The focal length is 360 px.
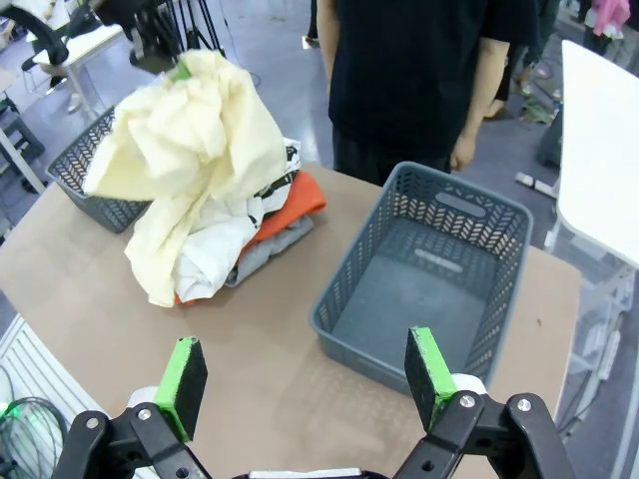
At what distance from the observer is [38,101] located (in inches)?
114.61

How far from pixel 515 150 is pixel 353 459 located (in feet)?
6.97

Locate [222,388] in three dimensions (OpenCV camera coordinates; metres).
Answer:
(-0.142, 0.204, 0.491)

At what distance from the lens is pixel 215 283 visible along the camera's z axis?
49.9cm

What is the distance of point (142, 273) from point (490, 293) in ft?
1.78

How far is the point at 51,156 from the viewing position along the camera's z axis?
2.26m

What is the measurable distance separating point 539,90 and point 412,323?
2.72m

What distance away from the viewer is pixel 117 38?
145.5cm

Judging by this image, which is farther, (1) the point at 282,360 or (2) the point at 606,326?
(2) the point at 606,326

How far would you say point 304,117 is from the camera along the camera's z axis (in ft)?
7.16

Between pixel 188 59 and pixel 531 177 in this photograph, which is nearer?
pixel 188 59

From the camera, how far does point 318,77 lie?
2.45 m

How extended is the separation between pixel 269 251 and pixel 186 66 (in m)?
0.31

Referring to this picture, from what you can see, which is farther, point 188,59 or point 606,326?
point 606,326

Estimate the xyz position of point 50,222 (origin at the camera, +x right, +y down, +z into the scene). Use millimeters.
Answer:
(-633, -61, 691)

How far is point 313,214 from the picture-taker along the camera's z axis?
0.65m

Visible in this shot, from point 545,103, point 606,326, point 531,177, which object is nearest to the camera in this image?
point 606,326

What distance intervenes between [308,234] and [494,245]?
321mm

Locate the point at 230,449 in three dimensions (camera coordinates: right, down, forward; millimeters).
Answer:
(-124, 279, 442)

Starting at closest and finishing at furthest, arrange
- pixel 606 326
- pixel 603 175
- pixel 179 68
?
pixel 179 68, pixel 603 175, pixel 606 326

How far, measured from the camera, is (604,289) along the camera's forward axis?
0.81 m

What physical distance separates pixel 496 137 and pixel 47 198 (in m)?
2.30

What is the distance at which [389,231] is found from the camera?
61.9 cm
